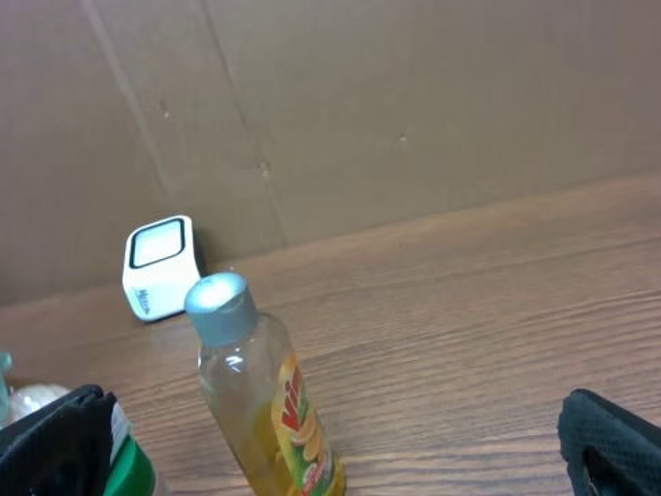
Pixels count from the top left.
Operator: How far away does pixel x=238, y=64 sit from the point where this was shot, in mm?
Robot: 555 mm
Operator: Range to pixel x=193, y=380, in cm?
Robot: 43.1 cm
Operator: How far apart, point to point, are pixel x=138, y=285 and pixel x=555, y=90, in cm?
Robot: 55.5 cm
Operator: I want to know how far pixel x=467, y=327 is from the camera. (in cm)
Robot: 38.9 cm
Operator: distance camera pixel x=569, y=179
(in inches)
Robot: 22.7 in
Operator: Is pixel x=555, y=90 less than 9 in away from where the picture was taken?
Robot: no
